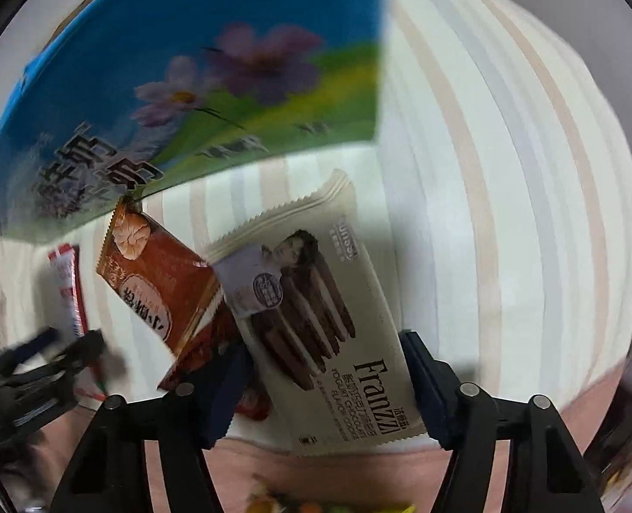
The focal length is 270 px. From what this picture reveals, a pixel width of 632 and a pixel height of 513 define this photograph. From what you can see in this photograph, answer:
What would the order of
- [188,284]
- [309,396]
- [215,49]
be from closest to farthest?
[215,49], [309,396], [188,284]

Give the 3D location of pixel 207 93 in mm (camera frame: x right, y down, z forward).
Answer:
(-43, -64, 85)

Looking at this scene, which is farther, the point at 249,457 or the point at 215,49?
the point at 249,457

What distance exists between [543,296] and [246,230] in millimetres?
132

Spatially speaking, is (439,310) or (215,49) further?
(439,310)

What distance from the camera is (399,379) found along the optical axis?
8.3 centimetres

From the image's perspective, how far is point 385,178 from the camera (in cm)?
11.3

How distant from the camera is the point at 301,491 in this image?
112mm

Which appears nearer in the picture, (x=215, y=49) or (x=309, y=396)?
(x=215, y=49)

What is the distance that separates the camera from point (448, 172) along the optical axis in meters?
0.106

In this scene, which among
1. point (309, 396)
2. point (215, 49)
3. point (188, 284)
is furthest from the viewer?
point (188, 284)

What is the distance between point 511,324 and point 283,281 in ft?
0.332

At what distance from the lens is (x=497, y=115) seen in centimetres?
10.1

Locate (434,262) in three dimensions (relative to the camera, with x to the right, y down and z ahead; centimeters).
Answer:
(5.0, 0.2, 10.5)

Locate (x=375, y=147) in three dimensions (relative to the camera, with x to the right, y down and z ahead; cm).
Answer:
(2.7, -5.1, 11.6)

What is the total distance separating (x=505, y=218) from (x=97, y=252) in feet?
0.812

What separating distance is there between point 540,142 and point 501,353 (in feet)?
0.366

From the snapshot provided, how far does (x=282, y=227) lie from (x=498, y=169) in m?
0.103

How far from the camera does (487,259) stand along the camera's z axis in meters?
0.100

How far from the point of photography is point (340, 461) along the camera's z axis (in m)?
0.111

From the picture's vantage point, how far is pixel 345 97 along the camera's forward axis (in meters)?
0.098

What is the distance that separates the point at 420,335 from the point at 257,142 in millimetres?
117

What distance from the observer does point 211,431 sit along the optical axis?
0.200 feet
